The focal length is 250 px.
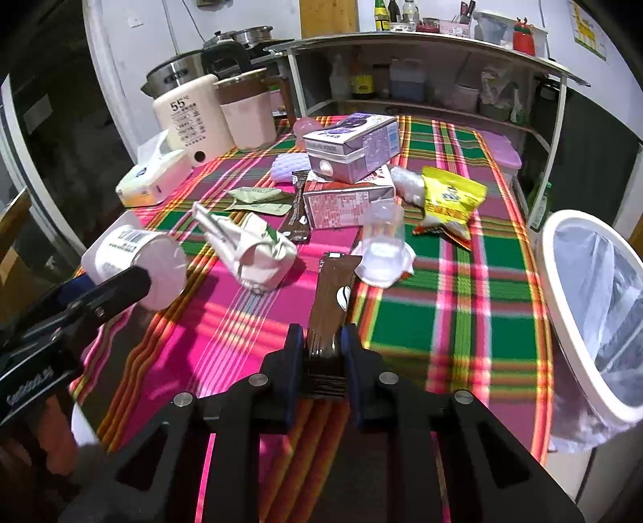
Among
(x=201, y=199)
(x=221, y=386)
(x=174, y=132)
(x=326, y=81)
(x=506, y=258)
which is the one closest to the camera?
(x=221, y=386)

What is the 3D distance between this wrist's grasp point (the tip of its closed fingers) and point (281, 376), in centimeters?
5.2

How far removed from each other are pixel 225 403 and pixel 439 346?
11.6 centimetres

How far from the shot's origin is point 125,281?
3.82 inches

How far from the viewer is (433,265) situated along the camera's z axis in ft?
0.54

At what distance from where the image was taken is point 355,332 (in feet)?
0.35

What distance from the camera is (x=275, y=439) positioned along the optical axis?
0.11 meters

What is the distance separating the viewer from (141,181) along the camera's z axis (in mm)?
282

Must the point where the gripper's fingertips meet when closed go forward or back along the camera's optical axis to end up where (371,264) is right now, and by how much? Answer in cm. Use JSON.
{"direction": "forward", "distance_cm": 4.1}

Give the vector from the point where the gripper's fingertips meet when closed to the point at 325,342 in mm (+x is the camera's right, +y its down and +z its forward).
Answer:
(1, -2, -15)

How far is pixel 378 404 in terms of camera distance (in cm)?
6.7

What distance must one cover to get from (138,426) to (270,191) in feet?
0.78

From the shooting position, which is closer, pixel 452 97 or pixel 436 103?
pixel 452 97

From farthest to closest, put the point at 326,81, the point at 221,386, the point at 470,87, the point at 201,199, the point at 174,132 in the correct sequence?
the point at 326,81
the point at 470,87
the point at 174,132
the point at 201,199
the point at 221,386

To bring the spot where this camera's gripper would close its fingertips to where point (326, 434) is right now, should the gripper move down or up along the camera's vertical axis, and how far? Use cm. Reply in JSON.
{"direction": "down", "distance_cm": 4.7}

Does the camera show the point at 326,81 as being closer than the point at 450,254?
No

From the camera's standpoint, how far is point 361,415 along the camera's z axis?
0.06 meters

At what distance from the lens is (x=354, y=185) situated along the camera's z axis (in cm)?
18.1

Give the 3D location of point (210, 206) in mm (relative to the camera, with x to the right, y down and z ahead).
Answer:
(-132, -77, 270)

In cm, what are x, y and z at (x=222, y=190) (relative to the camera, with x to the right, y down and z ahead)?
(-12.7, -10.4, 29.1)

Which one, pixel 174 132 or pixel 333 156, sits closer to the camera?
pixel 333 156

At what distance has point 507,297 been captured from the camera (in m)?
0.13

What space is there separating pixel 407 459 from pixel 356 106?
1358 mm

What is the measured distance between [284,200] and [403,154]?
16.6 cm

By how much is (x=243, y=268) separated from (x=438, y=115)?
3.759 ft

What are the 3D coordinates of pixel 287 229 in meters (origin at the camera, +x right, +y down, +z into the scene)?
(-0.027, -0.034, 0.200)

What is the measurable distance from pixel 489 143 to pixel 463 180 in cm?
83.9
